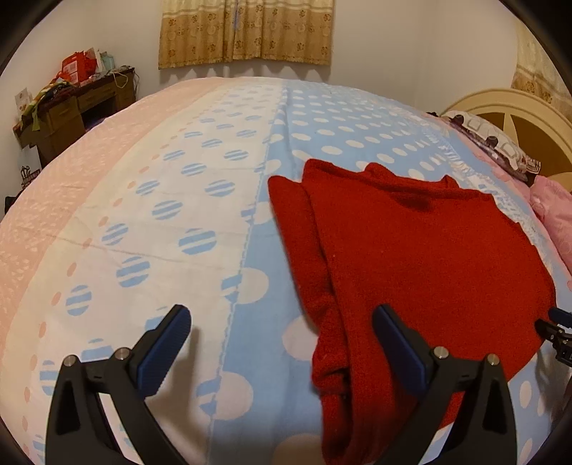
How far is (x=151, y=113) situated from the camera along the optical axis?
416 mm

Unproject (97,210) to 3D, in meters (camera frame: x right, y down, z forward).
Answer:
(-0.201, -0.038, 0.178)

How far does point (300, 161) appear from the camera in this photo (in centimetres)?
25.1

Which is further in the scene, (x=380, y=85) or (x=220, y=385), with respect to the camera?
(x=380, y=85)

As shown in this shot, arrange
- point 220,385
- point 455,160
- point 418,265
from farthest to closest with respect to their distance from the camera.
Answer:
point 455,160 → point 418,265 → point 220,385

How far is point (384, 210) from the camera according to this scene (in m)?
0.184

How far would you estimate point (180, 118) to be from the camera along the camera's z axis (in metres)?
0.363

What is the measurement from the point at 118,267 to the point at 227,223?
0.099 metres

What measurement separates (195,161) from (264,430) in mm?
276

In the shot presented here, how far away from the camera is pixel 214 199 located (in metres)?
0.199

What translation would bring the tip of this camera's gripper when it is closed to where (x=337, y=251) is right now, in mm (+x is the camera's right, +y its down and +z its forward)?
(39, -30, 11)

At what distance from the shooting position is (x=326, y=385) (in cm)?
9.0

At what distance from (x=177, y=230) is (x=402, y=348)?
177mm

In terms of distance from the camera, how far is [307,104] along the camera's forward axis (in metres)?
0.462

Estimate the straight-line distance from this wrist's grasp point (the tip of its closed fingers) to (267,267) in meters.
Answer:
0.029

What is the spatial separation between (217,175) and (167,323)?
183 millimetres

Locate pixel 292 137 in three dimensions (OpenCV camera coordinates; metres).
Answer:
(0.021, -0.164, 0.306)

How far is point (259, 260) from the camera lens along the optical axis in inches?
6.09

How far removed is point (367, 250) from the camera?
0.148m

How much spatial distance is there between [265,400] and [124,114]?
2.438 ft

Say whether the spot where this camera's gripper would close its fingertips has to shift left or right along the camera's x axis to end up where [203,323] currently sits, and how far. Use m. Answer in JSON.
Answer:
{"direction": "left", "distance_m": 0.045}

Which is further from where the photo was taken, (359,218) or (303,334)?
(359,218)

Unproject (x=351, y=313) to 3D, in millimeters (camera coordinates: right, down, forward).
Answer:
(38, 37, 108)

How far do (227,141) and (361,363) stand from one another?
1.017ft

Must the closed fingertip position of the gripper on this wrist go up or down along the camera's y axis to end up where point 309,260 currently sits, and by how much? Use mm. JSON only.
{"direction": "up", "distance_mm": 24}

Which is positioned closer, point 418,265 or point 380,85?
point 418,265

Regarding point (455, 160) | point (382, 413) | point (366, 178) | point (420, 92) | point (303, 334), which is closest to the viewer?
point (382, 413)
